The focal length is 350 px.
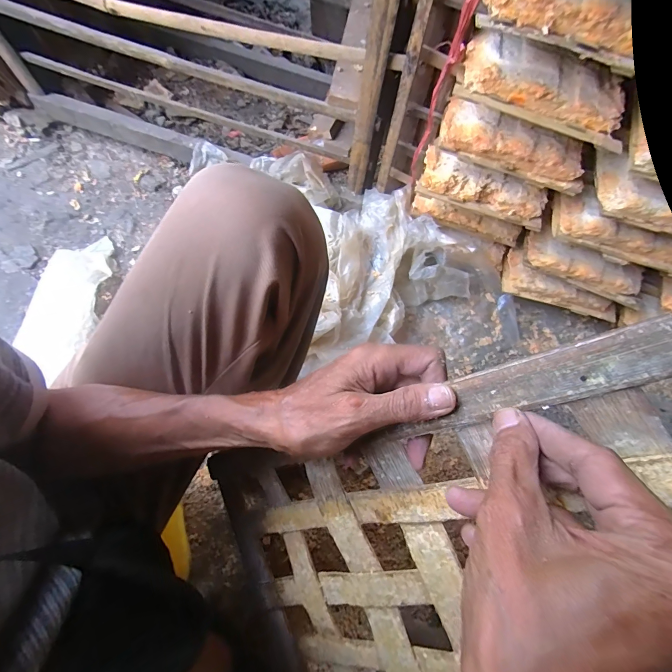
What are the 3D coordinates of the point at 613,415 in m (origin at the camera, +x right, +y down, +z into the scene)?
(0.141, 0.041, 0.177)

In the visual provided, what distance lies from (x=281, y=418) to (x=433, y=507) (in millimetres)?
122

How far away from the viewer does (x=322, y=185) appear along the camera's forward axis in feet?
2.534

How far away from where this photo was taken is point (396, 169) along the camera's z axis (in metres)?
0.731

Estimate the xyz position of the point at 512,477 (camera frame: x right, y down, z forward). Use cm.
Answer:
(8.2, 6.6, 16.2)

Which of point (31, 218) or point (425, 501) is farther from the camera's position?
point (31, 218)

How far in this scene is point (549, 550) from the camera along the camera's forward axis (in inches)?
5.36

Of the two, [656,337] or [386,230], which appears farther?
[386,230]

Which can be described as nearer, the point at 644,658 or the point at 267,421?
the point at 644,658

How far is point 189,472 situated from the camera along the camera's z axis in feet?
1.285

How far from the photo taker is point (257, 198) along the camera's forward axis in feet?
0.757

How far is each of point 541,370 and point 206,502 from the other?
25.29 inches

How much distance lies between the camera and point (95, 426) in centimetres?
29.2

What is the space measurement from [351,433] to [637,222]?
0.578m

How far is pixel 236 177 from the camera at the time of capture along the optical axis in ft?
0.776

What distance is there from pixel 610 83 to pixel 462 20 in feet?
0.718

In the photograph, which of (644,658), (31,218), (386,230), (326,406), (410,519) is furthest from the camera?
(31,218)

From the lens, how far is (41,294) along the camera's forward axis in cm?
75.8

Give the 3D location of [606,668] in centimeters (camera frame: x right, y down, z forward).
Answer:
(8.6, 10.5, 11.0)

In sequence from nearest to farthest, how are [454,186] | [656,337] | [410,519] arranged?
[656,337], [410,519], [454,186]

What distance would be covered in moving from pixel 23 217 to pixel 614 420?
1156 mm

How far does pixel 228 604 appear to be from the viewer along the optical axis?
0.593 m

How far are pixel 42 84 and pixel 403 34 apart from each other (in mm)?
872
